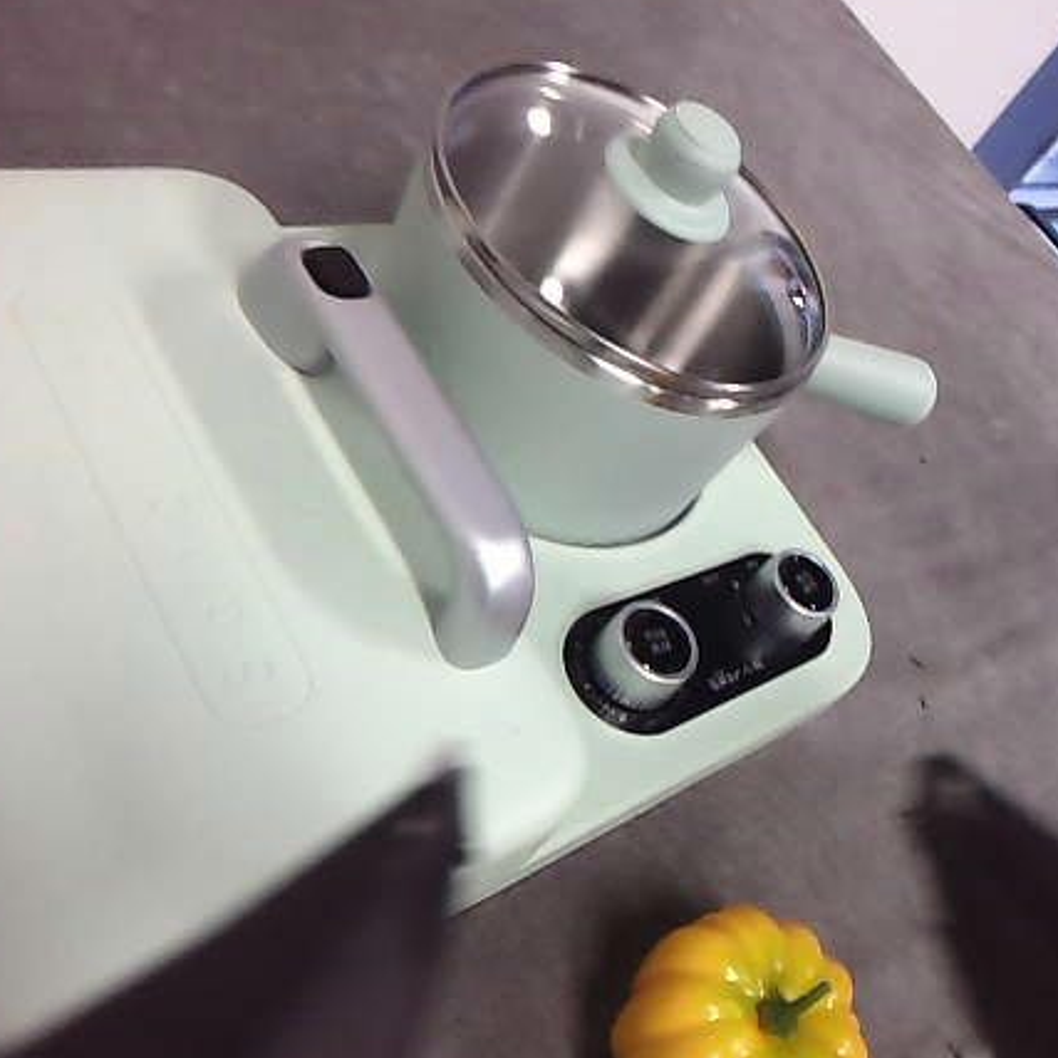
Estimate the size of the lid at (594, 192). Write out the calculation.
Actual size ≈ 15.2 cm
Edge pixels: (471, 80), (801, 380)
Size in pixels = sqrt((801 - 471)^2 + (380 - 80)^2) = 446 px
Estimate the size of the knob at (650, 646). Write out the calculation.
Actual size ≈ 3.8 cm
Edge pixels: (605, 692), (681, 617)
Size in pixels = sqrt((681 - 605)^2 + (692 - 617)^2) = 107 px
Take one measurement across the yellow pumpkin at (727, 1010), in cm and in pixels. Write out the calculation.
Actual size ≈ 7.5 cm
Edge pixels: (623, 1010), (851, 1010)
Size in pixels = 851 - 623 = 228 px
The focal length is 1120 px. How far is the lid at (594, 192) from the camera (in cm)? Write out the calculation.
Distance = focal length * actual size / size in pixels = 1120 * 15.2 / 446 = 38.2 cm
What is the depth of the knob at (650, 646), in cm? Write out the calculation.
Distance = focal length * actual size / size in pixels = 1120 * 3.8 / 107 = 39.8 cm
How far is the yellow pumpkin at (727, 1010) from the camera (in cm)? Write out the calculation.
Distance = focal length * actual size / size in pixels = 1120 * 7.5 / 228 = 36.8 cm
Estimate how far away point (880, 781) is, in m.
0.51
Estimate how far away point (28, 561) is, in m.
0.27
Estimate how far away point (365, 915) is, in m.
0.09
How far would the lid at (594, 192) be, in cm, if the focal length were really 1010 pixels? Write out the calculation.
Distance = focal length * actual size / size in pixels = 1010 * 15.2 / 446 = 34.4 cm
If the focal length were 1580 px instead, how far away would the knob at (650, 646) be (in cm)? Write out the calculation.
Distance = focal length * actual size / size in pixels = 1580 * 3.8 / 107 = 56.1 cm
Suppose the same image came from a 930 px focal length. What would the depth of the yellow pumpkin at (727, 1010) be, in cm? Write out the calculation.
Distance = focal length * actual size / size in pixels = 930 * 7.5 / 228 = 30.6 cm
